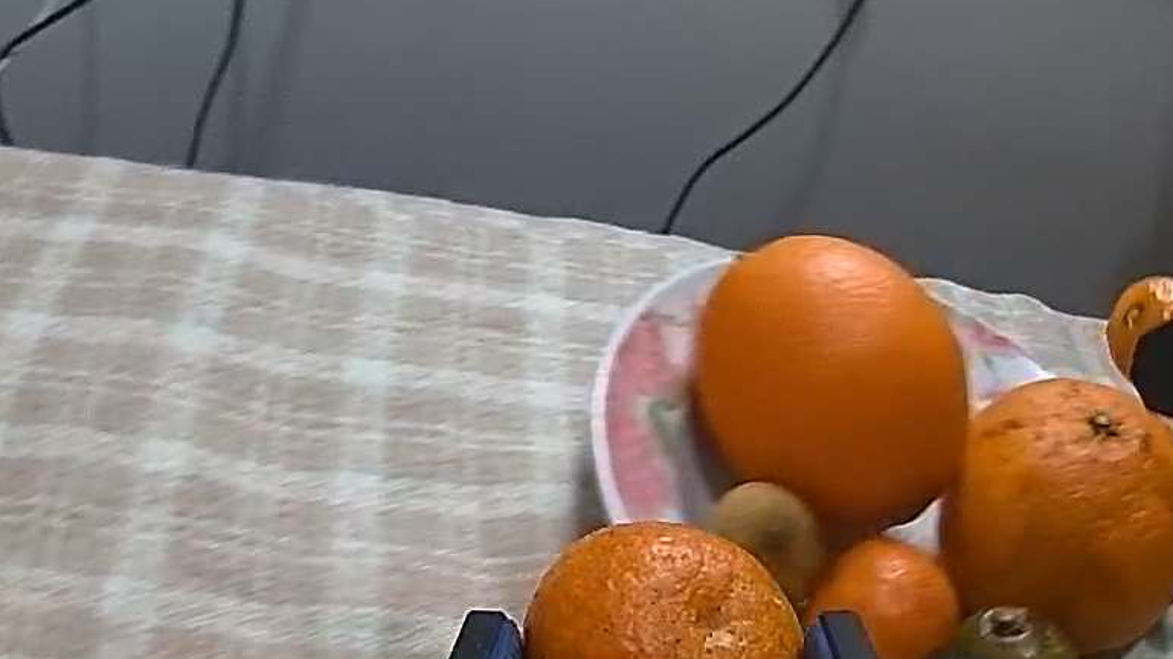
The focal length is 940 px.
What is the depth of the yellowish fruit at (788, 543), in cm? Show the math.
Actual size ≈ 2.8 cm
Edge pixels: (729, 491), (821, 573)
Size in pixels = √((821 - 729)² + (573 - 491)²) = 123 px
Depth = focal length · actual size / size in pixels = 940 · 2.8 / 123 = 21.4 cm
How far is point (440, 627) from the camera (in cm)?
19.6
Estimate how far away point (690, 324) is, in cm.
25.4
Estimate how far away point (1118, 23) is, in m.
0.462
